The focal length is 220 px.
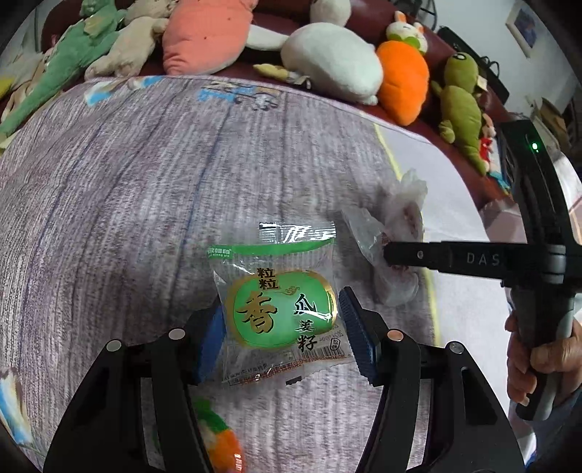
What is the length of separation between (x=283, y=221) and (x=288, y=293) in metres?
0.10

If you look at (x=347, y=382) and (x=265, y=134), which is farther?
(x=265, y=134)

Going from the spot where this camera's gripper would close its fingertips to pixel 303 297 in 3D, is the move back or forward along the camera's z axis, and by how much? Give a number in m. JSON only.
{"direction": "back", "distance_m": 0.033}

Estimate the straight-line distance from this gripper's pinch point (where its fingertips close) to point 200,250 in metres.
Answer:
0.07

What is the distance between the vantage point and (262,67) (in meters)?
0.42

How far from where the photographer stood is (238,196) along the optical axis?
0.19 meters

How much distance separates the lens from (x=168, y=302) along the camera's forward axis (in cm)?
13.3

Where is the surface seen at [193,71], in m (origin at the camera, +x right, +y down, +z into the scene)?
(-0.221, -0.397, 0.397)

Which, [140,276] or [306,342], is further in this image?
[140,276]

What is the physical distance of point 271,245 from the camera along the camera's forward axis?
124 mm

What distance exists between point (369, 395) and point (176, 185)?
0.24 metres

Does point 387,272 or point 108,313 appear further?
point 387,272

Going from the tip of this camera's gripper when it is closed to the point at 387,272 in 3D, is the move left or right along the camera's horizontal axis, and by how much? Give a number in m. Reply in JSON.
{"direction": "right", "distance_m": 0.084}

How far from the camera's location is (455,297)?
0.21 metres

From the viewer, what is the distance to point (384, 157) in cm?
29.6

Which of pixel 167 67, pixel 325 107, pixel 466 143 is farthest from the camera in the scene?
pixel 466 143

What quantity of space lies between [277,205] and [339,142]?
15.2 cm

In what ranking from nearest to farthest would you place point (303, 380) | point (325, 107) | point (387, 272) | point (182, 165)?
point (303, 380) < point (387, 272) < point (182, 165) < point (325, 107)

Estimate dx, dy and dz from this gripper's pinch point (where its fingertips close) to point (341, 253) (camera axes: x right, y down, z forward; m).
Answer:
(0.050, -0.020, 0.061)

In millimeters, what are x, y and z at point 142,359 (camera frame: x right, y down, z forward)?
(-52, 44, 60)

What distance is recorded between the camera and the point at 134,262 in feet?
0.45

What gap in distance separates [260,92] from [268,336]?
1.076 feet

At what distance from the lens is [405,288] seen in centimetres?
16.4

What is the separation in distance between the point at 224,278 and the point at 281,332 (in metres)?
0.04

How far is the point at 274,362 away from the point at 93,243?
16.3 centimetres

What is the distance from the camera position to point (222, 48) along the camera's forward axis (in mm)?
407

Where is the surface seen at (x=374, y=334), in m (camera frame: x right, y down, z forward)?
(0.034, 0.037, 0.075)
